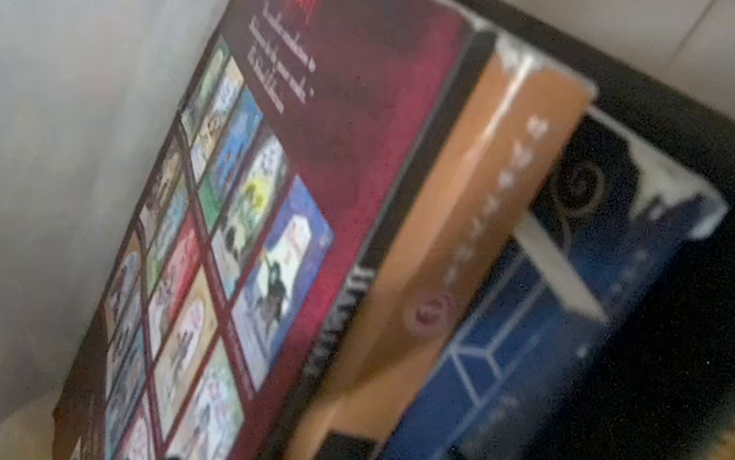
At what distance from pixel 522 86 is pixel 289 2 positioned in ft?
0.25

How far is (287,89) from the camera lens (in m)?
0.13

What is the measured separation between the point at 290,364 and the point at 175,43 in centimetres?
10.7

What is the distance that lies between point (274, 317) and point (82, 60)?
8.8 centimetres

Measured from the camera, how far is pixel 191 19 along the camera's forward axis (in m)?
0.17

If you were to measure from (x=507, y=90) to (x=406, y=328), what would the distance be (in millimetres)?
37

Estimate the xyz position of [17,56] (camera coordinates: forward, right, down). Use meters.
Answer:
(0.131, -0.083, -0.038)

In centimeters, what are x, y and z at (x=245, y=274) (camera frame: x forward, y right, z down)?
(12.7, -2.6, 0.8)

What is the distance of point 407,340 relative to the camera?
0.335ft

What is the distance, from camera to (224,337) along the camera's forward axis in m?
0.13

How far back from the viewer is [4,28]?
12.4 cm

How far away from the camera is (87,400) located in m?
0.19

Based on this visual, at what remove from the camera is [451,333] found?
106 millimetres

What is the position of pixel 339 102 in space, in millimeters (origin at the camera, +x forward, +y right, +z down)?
(115, -5, -23)

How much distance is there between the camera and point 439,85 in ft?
0.31

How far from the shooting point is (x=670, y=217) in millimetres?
92
